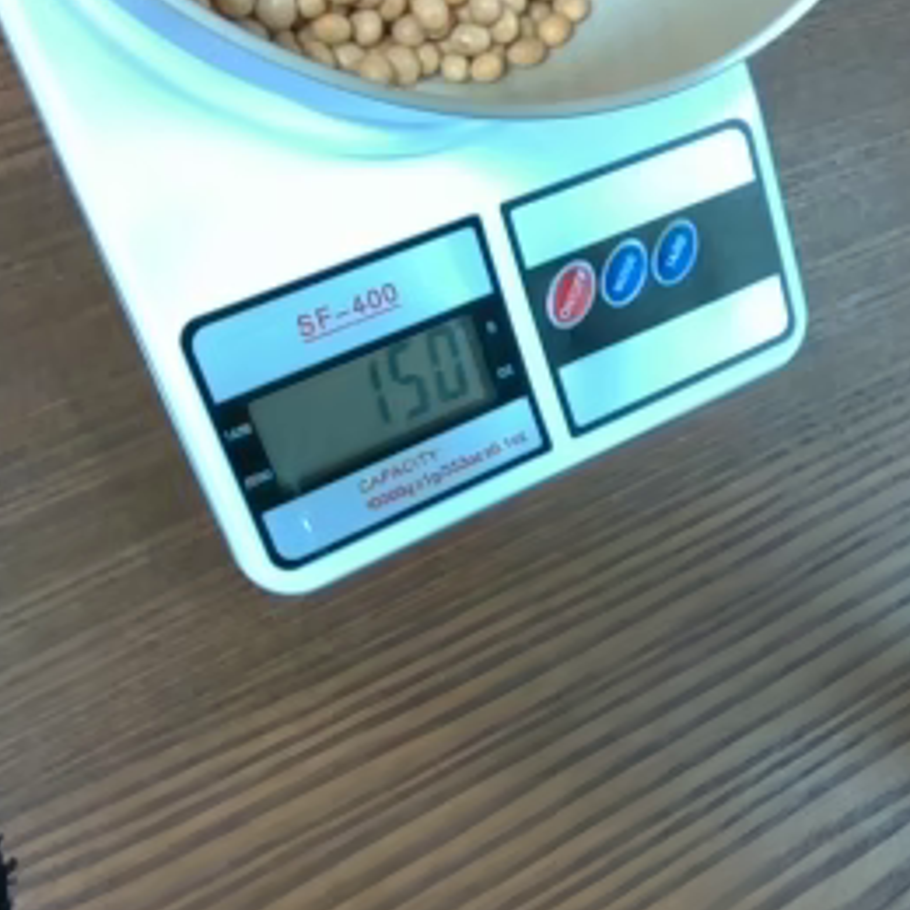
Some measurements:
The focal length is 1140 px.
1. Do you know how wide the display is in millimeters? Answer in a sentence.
Width-wise, the display comes in at 21 millimeters.
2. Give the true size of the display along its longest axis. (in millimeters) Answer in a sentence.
Physically, the display is about 49 millimeters in length.
